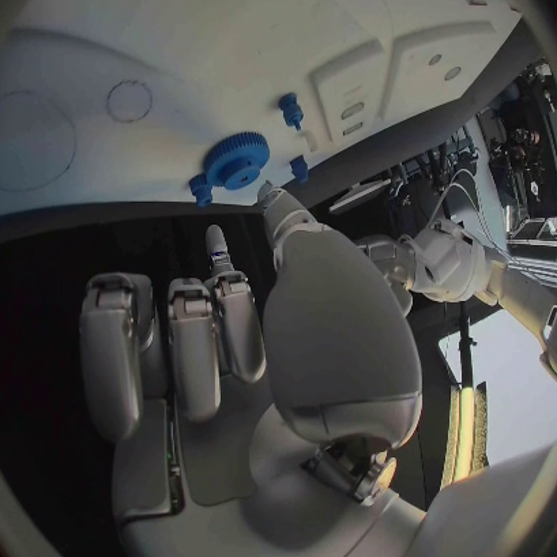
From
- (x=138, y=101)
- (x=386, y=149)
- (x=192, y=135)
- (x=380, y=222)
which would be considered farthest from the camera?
(x=380, y=222)

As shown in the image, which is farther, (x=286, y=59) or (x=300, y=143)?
(x=300, y=143)

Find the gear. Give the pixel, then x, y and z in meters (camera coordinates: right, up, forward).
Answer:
[239, 160], at (-0.032, 0.078, 0.137)

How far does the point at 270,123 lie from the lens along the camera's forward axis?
0.418 feet

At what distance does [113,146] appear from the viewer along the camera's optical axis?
6.8 centimetres

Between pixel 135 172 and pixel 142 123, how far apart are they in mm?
43

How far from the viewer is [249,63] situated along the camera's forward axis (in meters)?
0.07

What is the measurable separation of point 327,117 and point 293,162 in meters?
0.08

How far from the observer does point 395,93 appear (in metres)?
0.12

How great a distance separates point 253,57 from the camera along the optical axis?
0.216ft

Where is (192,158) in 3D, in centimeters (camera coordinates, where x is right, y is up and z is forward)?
(-6.8, 7.7, 12.5)

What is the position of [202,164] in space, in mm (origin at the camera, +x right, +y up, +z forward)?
(-66, 79, 138)

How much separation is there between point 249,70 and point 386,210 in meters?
2.42

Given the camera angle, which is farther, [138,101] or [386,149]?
[386,149]

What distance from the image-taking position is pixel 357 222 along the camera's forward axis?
2128mm

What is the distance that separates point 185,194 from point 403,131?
14.00 inches

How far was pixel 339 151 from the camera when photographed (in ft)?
0.79

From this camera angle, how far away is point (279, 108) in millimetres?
110
